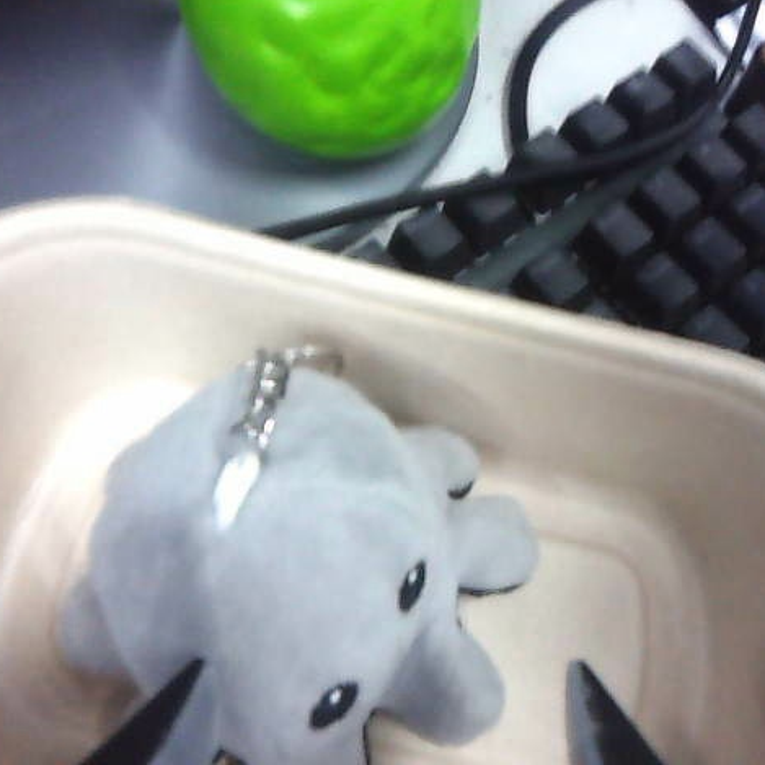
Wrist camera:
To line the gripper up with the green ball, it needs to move 0.9 inches left.
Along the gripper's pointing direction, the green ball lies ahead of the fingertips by 5.2 inches.
